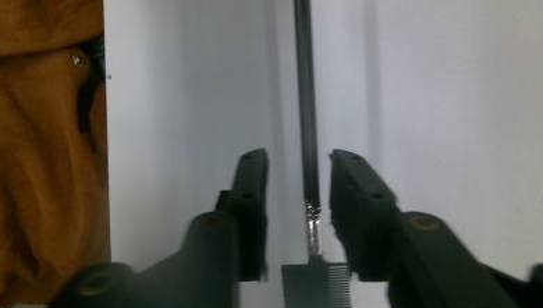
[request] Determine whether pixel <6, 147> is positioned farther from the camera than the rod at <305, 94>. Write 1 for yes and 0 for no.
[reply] 1
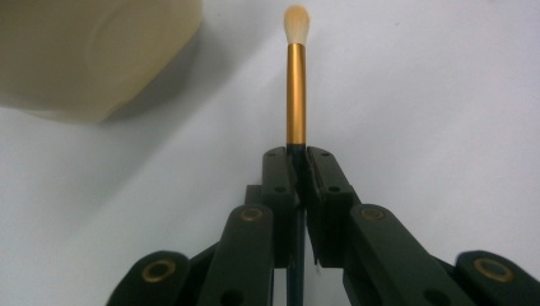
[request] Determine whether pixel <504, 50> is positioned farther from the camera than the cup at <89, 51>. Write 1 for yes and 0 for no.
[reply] 1
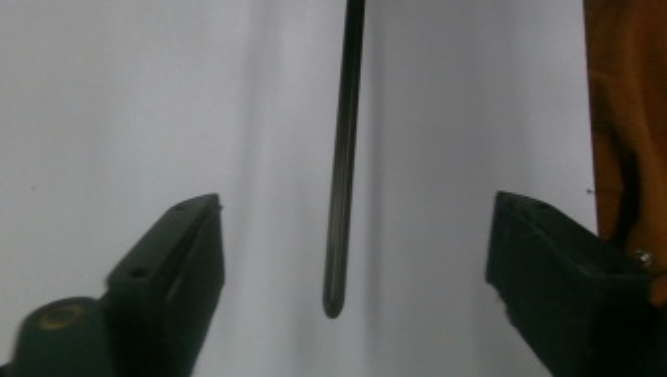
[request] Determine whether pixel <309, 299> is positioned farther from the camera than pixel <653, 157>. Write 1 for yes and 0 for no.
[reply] 0
